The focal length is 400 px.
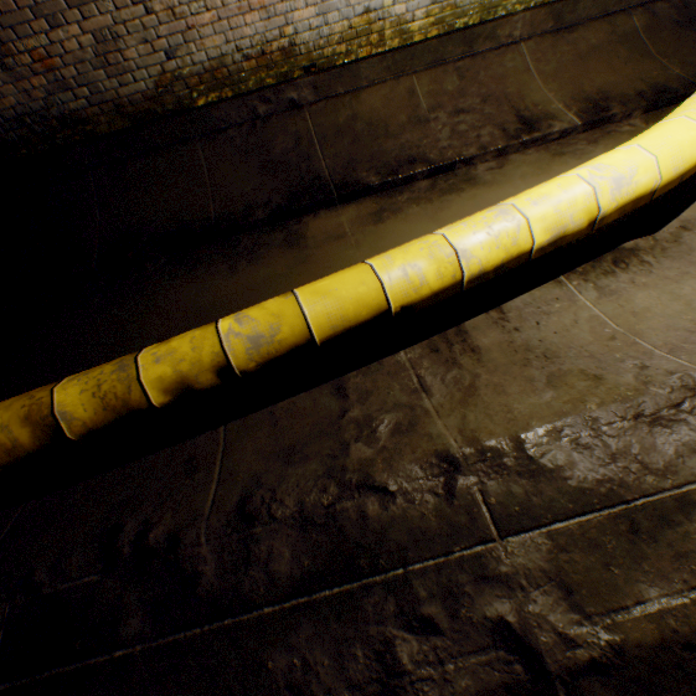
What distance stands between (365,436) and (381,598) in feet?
2.59

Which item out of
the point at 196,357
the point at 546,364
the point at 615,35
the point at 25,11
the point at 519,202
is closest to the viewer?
the point at 196,357

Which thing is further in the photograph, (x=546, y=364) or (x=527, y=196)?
(x=527, y=196)

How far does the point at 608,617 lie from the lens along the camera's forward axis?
1.45 m

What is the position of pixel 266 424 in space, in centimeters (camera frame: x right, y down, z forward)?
(-51, 48, 245)

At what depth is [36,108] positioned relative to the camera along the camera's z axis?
3986 mm

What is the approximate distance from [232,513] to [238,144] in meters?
4.00

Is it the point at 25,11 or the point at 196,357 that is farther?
the point at 25,11

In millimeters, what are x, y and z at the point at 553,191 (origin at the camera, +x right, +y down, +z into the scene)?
(1272, -967, 2508)

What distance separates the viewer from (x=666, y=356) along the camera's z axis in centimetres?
215

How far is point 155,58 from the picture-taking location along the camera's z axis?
155 inches

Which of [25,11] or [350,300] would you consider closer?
[350,300]

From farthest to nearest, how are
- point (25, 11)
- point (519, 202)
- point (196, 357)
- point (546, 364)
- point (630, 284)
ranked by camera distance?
1. point (25, 11)
2. point (630, 284)
3. point (519, 202)
4. point (546, 364)
5. point (196, 357)

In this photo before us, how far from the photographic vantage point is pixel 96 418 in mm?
2139

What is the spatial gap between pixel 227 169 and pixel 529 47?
142 inches

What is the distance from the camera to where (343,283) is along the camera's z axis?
7.60 feet

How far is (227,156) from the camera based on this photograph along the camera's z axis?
437cm

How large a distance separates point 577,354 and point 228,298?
2683 millimetres

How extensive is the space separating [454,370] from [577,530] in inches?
42.2

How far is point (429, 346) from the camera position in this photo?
2.66 meters

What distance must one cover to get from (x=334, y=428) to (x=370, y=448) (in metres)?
0.30

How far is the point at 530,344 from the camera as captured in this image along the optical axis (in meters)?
2.51

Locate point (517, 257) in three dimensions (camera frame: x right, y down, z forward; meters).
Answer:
(1.05, -0.56, 2.49)
